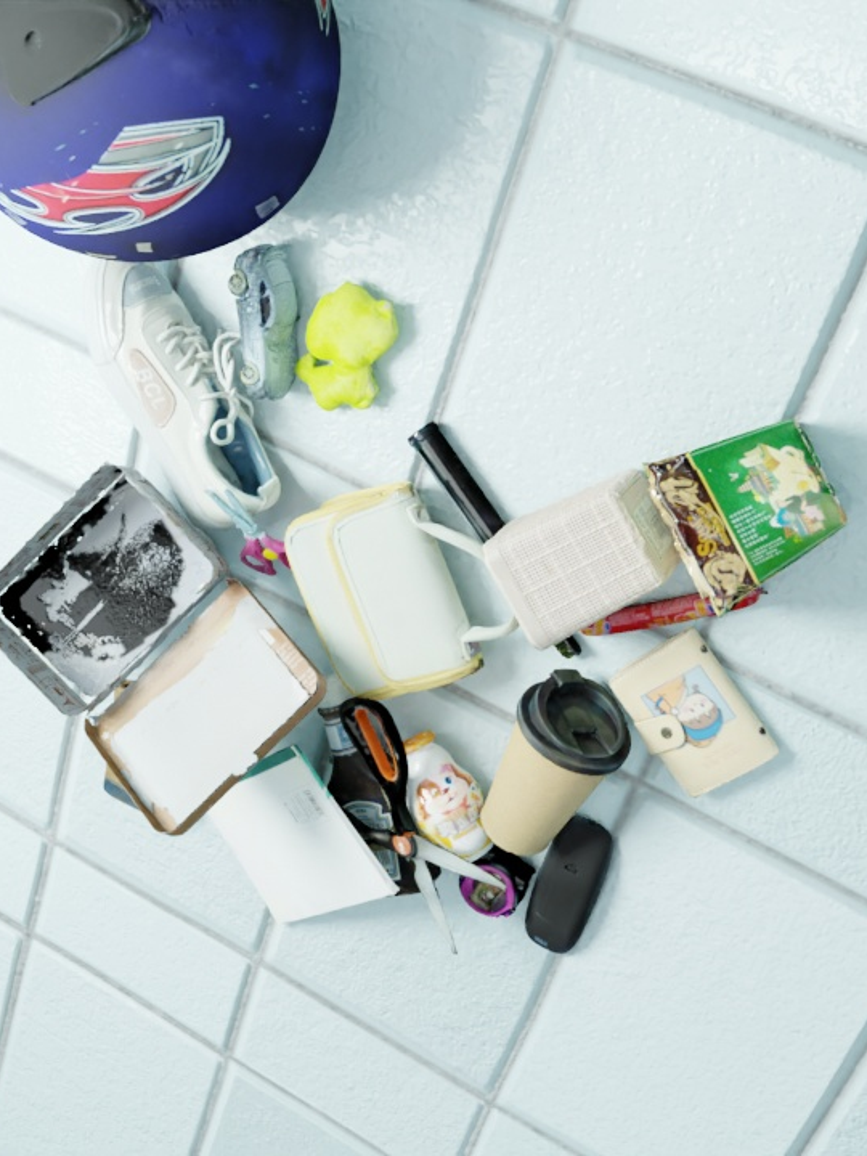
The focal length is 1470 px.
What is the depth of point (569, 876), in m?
1.200
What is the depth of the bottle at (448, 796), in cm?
121.0
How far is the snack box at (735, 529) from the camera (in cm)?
99.8
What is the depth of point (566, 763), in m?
1.102
